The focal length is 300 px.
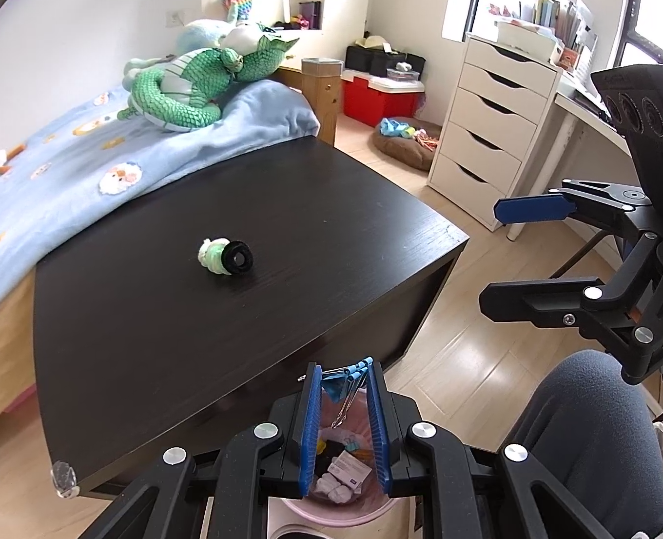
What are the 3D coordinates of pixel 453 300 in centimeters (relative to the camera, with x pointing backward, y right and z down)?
(-80.8, 34.9, 8.5)

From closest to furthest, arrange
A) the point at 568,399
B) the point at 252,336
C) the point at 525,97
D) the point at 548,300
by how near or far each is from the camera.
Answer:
the point at 548,300
the point at 568,399
the point at 252,336
the point at 525,97

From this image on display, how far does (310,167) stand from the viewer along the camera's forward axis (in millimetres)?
493

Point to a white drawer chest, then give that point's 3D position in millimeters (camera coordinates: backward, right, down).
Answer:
(492, 141), at (-872, 549, -463)

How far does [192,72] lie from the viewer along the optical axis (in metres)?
0.461

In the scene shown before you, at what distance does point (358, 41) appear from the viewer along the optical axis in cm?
142.9

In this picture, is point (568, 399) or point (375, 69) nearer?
point (568, 399)

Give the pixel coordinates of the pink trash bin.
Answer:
(341,512)

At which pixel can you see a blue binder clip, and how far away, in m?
(341, 388), 0.114 m

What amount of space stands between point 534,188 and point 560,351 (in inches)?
22.52

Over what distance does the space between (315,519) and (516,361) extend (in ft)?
2.201

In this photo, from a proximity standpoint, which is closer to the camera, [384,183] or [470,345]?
[384,183]

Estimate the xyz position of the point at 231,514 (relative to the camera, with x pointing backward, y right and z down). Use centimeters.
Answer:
(-4.4, -2.2, 5.0)

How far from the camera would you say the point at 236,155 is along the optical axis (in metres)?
0.517

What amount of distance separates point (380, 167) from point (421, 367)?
0.939 metres

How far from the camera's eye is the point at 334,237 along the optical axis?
14.69 inches

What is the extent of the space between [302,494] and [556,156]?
3.614 feet

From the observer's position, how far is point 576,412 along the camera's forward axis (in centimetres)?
15.5

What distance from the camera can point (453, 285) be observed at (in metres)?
0.849

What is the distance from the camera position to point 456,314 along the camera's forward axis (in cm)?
77.7
